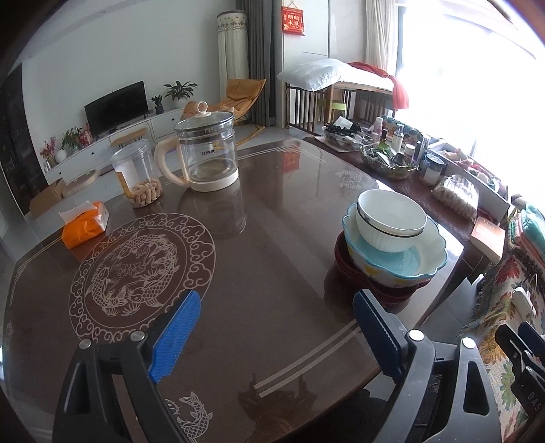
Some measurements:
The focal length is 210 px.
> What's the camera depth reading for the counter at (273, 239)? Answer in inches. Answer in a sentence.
That's 15.4 inches.
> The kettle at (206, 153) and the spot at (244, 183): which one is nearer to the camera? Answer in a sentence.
Pretty sure it's the kettle at (206, 153).
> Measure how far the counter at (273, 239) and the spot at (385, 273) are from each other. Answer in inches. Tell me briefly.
Looks like 8.5 inches.
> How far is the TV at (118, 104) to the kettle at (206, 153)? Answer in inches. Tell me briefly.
Around 103.8 inches.
